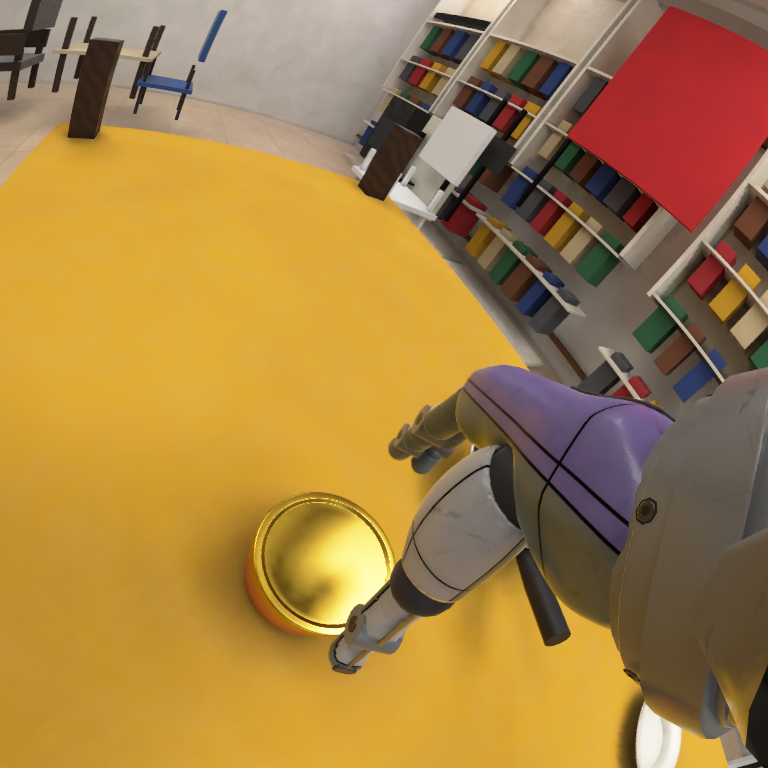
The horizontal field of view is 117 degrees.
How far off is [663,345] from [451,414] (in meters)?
2.861

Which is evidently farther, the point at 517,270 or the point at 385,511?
the point at 517,270

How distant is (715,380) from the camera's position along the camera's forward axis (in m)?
1.881

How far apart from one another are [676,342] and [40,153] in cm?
268.6

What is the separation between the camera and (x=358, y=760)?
0.529 ft

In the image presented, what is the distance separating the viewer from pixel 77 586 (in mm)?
153

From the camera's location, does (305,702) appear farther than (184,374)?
No

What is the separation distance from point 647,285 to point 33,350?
3111 millimetres

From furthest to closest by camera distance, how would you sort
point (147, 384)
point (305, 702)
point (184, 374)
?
point (184, 374) → point (147, 384) → point (305, 702)

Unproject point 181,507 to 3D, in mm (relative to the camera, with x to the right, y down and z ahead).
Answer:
(-142, 87, 228)

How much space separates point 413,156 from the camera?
2568 millimetres

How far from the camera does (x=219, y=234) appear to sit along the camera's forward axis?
1.499ft

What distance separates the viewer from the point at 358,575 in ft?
0.681

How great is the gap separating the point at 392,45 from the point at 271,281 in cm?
580.1

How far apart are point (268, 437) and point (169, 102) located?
4.956 m

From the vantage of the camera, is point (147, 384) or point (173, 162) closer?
point (147, 384)

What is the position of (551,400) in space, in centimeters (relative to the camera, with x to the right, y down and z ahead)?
(4.0, 0.4, 8.4)

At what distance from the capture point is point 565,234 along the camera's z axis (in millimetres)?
2284

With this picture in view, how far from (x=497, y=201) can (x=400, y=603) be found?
381.3cm

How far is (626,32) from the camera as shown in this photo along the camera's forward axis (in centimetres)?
153.9

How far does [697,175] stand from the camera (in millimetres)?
1319

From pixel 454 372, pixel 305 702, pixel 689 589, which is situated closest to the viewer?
pixel 689 589

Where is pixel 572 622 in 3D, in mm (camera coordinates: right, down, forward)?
(212, 268, 327)
